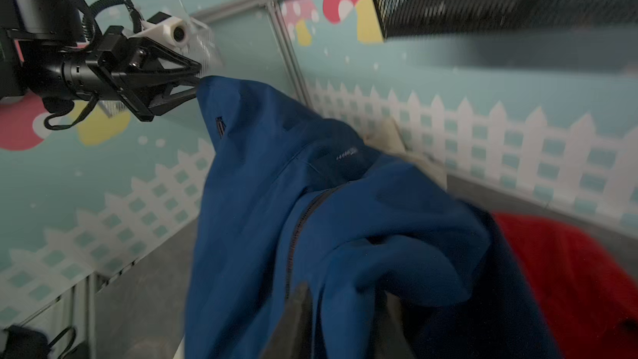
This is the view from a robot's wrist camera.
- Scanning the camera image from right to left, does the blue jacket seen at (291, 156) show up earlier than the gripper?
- No
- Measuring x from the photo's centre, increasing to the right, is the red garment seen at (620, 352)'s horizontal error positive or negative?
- Positive
